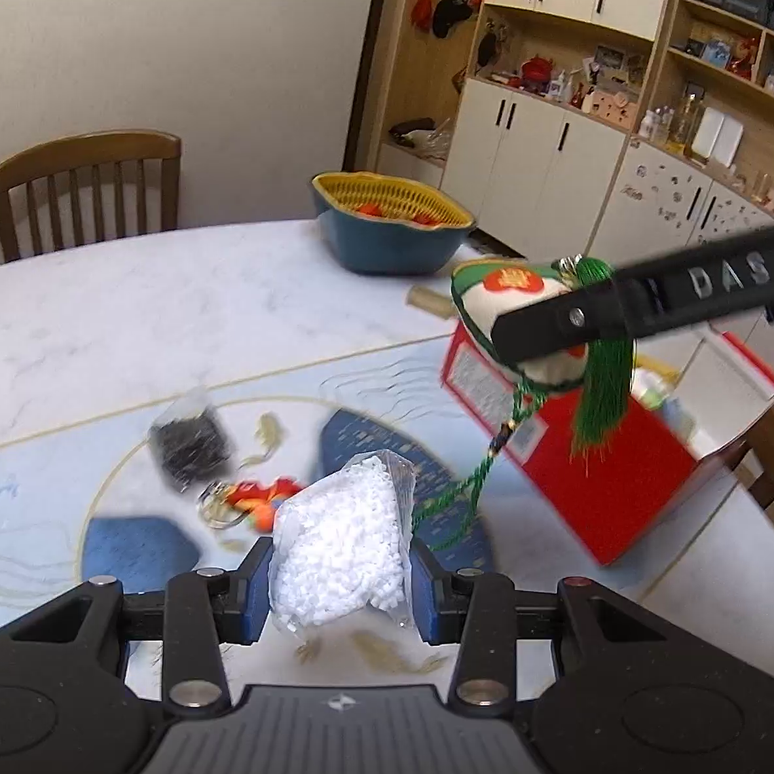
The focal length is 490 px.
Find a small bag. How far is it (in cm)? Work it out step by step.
Location: (193, 441)
Edge pixels: (154, 461), (226, 428)
Apparent size = √((226 - 154)² + (461 - 428)²) = 79 px
Real size ≈ 4.9 cm
Depth = focal length · real size / apparent size = 490 · 4.9 / 79 = 30.4 cm
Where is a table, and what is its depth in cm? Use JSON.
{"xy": [84, 336], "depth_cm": 38.6}
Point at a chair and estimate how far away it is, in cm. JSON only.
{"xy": [83, 156], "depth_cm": 86.3}
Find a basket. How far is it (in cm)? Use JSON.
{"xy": [391, 225], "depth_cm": 45.8}
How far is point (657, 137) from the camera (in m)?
1.47
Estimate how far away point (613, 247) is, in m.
1.78
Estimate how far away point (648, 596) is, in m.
0.28
